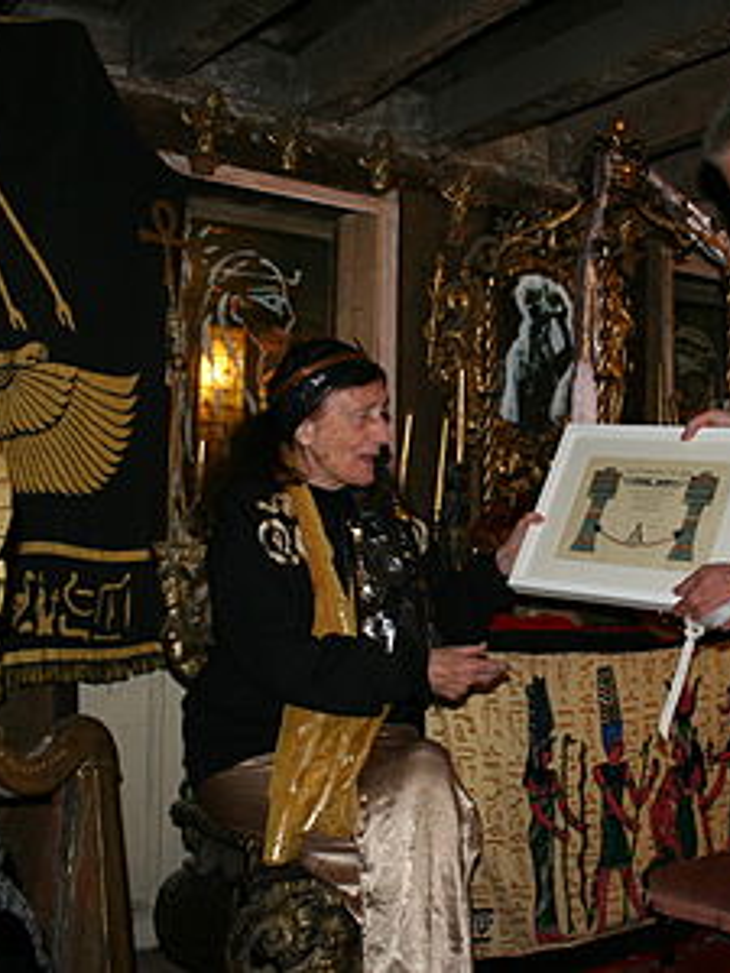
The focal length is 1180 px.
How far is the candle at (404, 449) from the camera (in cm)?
484.4
